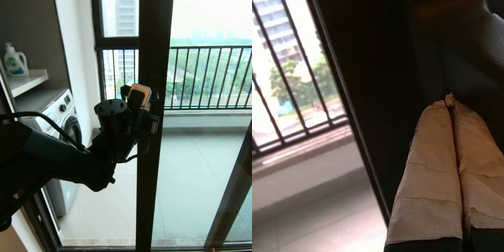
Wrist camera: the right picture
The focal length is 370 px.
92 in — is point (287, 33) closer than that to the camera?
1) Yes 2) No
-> 1
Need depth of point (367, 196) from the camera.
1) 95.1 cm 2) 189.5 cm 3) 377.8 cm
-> 2
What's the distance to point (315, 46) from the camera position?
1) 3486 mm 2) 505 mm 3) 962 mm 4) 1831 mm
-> 4
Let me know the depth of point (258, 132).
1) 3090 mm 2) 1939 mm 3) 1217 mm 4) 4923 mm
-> 2
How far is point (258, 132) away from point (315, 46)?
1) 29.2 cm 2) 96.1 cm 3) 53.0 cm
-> 3
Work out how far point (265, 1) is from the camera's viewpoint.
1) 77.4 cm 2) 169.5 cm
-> 2
